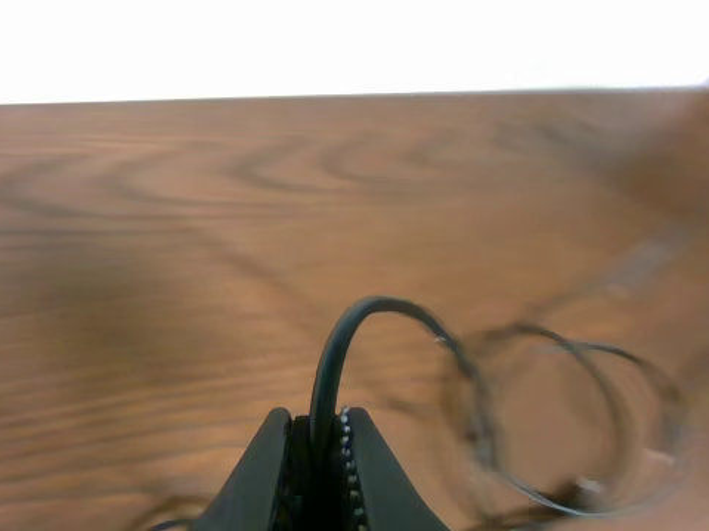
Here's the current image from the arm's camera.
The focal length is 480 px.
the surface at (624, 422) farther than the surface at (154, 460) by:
144 millimetres
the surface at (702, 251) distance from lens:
627 millimetres
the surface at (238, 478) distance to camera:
65 millimetres
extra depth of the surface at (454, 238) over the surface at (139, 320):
153 millimetres
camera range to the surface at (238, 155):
458 millimetres
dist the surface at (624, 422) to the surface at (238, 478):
471 millimetres
